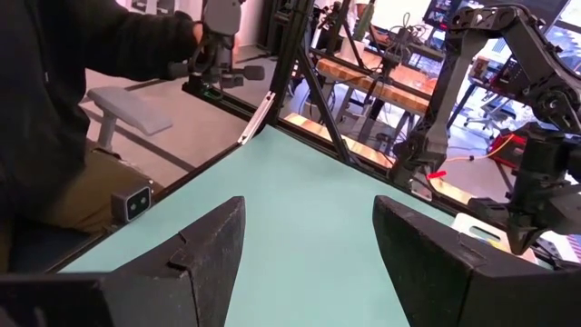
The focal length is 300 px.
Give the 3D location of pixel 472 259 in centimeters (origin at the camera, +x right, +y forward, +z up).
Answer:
(4.0, 6.4, -2.1)

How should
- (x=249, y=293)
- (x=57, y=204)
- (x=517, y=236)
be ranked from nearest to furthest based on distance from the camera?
(x=249, y=293), (x=517, y=236), (x=57, y=204)

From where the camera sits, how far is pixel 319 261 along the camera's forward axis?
47.9 cm

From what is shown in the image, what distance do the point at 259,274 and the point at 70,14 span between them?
0.572 meters

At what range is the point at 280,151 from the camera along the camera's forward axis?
0.735 metres

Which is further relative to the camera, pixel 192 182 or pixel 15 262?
pixel 15 262

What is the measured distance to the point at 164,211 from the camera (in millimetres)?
473

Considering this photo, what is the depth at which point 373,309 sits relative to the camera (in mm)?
431

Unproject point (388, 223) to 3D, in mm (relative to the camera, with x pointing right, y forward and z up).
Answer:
(32, 95, -19)

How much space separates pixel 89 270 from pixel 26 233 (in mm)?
538

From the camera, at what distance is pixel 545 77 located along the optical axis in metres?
0.443

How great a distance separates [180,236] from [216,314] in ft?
0.074

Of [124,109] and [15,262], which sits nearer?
[15,262]

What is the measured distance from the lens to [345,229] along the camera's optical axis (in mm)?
561

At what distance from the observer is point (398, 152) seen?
2.342ft

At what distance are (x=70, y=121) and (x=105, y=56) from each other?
0.199 metres

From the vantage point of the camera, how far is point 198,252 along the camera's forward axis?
0.066 m
